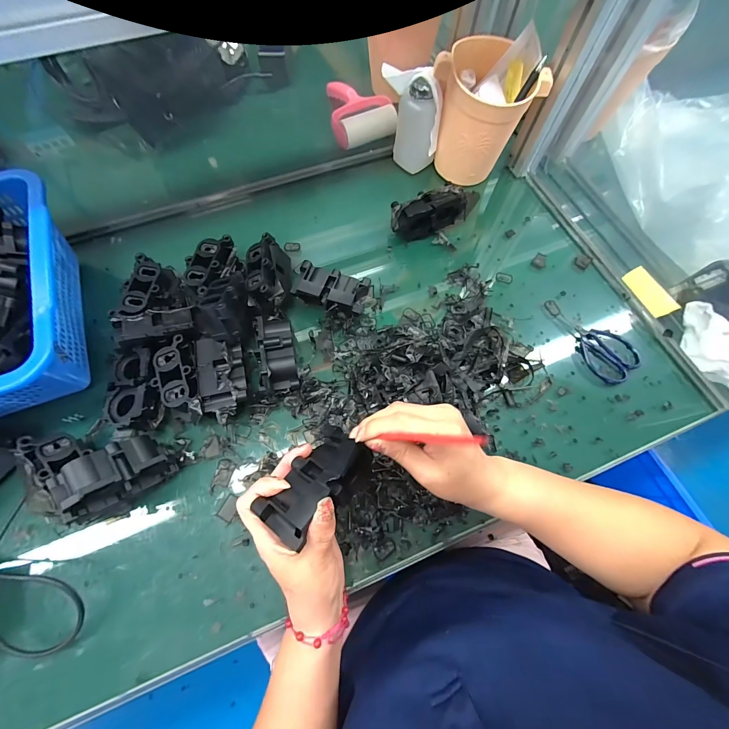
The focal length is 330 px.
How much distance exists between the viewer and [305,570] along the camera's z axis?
0.245 metres

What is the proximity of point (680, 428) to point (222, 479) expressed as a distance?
587 mm

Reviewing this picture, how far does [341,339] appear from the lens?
453 mm

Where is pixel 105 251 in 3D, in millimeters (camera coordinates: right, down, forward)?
(-410, -179, 515)

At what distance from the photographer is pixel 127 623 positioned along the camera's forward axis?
1.086 feet

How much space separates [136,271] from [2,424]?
245mm

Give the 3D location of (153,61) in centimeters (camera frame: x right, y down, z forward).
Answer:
(-40.7, -58.6, 62.9)

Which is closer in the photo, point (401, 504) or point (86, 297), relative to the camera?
point (401, 504)

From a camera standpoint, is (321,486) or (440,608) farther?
(440,608)

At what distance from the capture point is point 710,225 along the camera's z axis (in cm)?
49.6

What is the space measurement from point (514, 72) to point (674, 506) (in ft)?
3.357

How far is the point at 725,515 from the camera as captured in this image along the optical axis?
44.97 inches

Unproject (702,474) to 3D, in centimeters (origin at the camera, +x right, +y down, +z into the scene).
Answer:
(121.5, 39.6, 117.2)

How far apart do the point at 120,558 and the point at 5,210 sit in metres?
0.448

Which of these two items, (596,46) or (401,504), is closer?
(401,504)

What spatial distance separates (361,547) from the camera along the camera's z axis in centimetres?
35.8

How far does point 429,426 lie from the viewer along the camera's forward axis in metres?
0.239

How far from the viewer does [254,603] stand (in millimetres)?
340

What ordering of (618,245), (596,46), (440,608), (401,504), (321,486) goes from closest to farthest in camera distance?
(321,486), (440,608), (401,504), (596,46), (618,245)

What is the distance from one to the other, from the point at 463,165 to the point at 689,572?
0.569 metres

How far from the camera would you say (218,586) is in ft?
1.131

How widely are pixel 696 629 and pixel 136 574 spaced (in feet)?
1.566

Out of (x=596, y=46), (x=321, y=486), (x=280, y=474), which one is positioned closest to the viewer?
(x=321, y=486)
